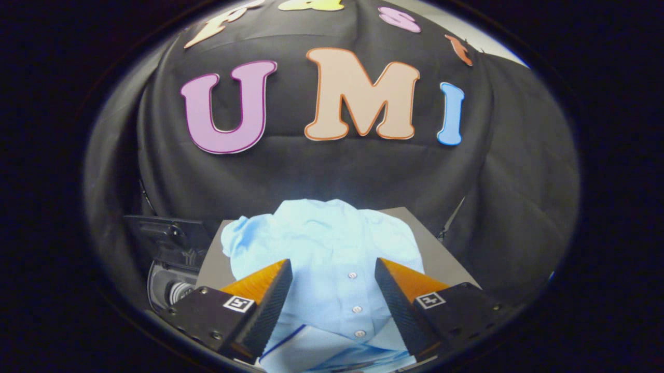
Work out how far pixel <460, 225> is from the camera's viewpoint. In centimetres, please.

81.3 cm.

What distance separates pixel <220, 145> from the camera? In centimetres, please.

37.6 cm.

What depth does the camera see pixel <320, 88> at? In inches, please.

12.7 in.

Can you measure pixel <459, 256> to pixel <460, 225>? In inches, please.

9.8 in.

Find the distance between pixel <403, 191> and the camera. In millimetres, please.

567 mm.

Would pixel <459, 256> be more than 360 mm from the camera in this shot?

Yes.

